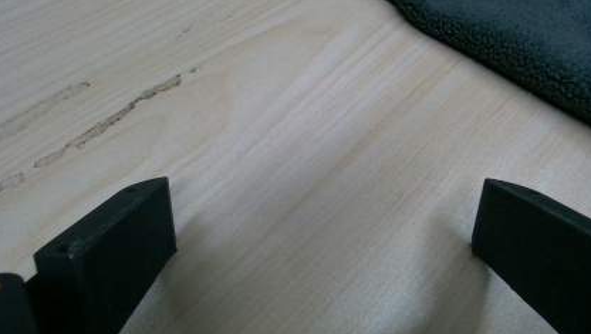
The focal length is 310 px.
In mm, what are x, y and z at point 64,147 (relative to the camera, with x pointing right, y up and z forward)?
(-85, 7, 112)

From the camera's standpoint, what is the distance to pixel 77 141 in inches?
4.47

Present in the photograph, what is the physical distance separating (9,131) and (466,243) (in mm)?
168

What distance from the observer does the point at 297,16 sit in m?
0.146

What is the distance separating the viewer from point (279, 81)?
0.127m

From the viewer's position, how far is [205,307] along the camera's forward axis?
0.289ft

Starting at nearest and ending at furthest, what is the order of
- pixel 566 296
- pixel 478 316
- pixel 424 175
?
1. pixel 566 296
2. pixel 478 316
3. pixel 424 175

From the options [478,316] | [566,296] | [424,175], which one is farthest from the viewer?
[424,175]

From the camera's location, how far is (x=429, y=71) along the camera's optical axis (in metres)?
0.130

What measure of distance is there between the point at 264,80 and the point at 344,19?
5.2 centimetres

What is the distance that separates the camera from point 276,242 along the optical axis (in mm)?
97

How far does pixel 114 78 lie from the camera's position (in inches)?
5.02

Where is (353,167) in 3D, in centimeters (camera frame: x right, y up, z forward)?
(2.0, 0.0, 10.9)

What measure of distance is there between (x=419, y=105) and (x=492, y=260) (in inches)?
2.53

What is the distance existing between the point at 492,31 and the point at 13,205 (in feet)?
0.625

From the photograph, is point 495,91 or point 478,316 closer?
point 478,316

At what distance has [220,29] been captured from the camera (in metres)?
0.142

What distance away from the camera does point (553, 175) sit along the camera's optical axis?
10.8 centimetres

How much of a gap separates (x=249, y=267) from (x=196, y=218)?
0.024m

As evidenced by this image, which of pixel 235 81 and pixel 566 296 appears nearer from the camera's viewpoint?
pixel 566 296

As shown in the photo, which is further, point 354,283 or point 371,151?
point 371,151

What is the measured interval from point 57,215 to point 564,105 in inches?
7.44

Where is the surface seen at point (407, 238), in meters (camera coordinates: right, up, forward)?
(0.035, -0.023, 0.098)
